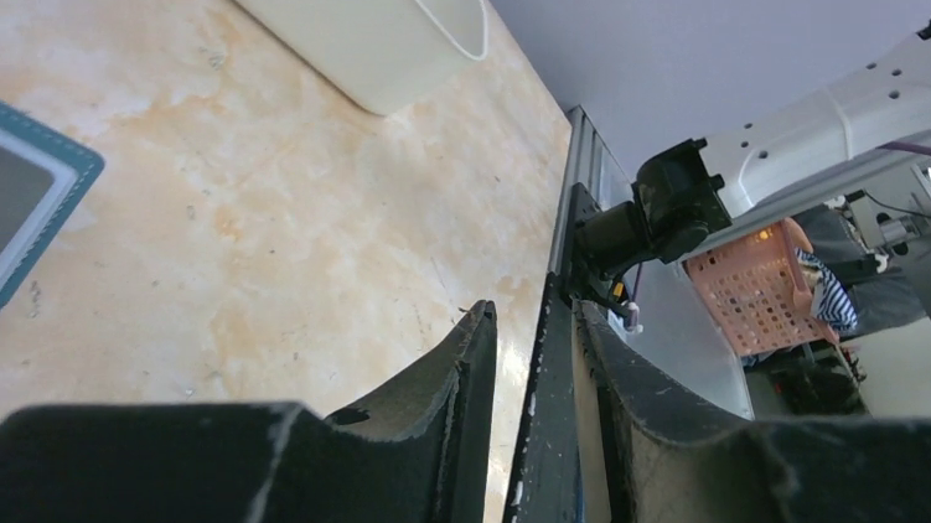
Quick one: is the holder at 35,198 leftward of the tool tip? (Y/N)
Y
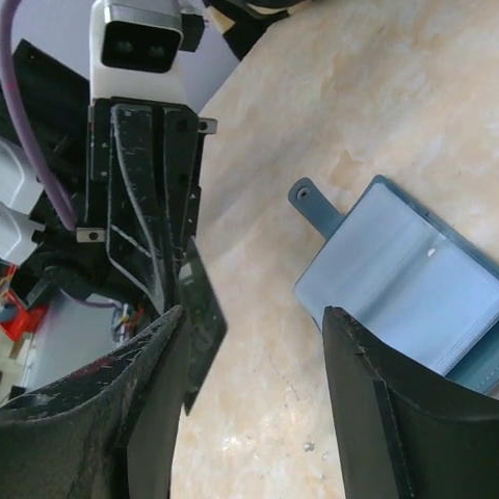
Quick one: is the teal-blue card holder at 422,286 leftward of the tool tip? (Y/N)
N
